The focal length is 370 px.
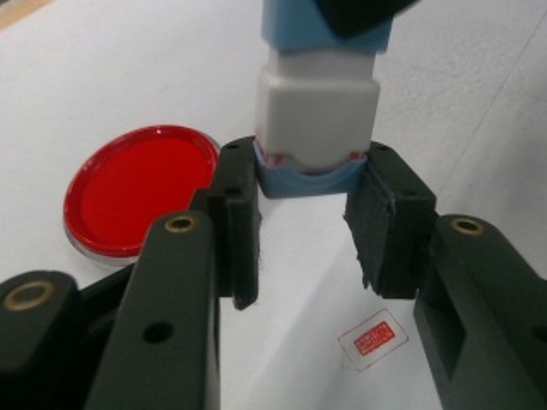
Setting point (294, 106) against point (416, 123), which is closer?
point (294, 106)

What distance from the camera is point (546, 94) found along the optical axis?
0.187 meters

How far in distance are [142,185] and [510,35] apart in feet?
0.753

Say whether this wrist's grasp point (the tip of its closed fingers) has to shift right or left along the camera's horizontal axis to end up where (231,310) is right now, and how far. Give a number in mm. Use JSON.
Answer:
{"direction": "left", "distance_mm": 23}

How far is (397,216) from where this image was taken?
3.12 inches

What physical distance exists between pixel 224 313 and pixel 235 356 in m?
0.017

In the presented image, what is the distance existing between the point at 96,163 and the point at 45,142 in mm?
68

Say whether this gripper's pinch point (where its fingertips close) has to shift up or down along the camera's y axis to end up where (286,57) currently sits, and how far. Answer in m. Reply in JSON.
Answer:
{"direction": "up", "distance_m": 0.029}

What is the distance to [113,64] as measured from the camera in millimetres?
270

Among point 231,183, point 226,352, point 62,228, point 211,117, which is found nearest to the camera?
point 231,183

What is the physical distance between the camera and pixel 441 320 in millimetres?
77

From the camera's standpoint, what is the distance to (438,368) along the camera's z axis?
0.074m

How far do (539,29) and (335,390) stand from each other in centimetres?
23.8

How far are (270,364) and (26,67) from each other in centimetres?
29.5

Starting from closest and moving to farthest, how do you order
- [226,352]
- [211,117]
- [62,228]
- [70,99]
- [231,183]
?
1. [231,183]
2. [226,352]
3. [62,228]
4. [211,117]
5. [70,99]

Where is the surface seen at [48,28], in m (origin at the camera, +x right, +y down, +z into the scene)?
(-0.194, -0.153, 0.321)

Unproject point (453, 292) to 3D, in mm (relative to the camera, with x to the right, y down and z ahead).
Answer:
(33, 16, 67)

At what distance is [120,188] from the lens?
178 millimetres

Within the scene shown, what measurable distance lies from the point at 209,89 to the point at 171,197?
9.4 centimetres

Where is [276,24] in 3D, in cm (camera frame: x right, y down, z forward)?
(0.1, -3.9, 8.1)

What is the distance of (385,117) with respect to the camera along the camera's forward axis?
0.196m

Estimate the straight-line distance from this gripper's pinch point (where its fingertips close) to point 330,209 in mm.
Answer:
63

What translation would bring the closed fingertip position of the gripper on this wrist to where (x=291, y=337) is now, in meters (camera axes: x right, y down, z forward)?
(0.000, 0.054, 0.030)

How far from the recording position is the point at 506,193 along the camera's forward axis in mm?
158

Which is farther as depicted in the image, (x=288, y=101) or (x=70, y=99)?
(x=70, y=99)

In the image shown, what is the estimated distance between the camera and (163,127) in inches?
7.64

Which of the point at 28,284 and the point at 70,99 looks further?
the point at 70,99
